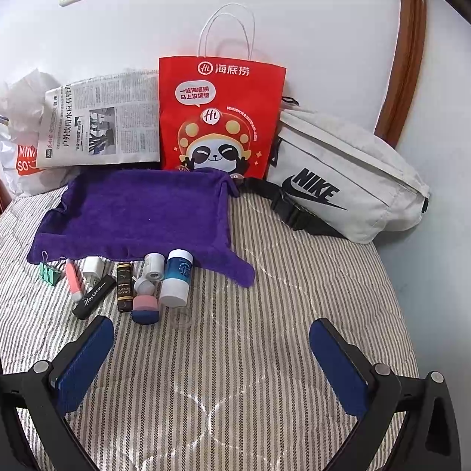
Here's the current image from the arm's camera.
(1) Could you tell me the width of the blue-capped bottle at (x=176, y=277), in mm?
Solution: roughly 36 millimetres
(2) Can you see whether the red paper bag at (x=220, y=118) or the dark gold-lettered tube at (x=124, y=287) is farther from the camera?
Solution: The red paper bag, it's more distant.
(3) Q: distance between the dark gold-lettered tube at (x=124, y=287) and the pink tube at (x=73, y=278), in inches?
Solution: Approximately 4 inches.
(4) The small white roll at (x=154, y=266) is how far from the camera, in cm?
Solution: The camera is 31 centimetres from the small white roll at (x=154, y=266).
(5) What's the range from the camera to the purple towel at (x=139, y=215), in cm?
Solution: The camera is 41 centimetres from the purple towel at (x=139, y=215).
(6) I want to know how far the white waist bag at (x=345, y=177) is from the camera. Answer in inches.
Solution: Depth: 14 inches.
